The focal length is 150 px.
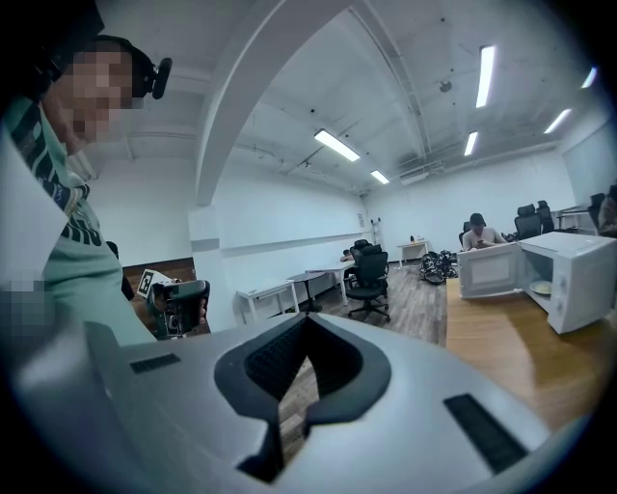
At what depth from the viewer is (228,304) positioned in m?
2.010

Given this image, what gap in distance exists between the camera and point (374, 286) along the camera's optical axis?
2.214m

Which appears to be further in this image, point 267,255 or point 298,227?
point 298,227

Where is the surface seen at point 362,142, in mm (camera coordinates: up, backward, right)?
(2538, -2968, 1287)

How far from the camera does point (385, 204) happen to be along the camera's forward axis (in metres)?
5.397

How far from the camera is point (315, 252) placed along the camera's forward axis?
144.30 inches

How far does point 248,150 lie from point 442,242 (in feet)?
20.210

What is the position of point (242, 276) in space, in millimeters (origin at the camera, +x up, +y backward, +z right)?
(-523, -2418, -1194)

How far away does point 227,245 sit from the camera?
7.535ft

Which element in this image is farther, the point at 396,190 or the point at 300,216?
the point at 396,190

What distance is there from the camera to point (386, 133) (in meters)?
2.701

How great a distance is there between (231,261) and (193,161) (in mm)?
1939

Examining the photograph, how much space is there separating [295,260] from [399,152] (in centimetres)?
431.9

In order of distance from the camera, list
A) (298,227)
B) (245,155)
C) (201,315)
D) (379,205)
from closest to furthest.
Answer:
(201,315), (245,155), (298,227), (379,205)

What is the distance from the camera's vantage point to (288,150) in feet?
8.943

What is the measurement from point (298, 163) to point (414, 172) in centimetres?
401.8

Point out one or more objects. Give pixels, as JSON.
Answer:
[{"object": "plate", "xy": [543, 288]}]

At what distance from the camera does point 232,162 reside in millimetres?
2481
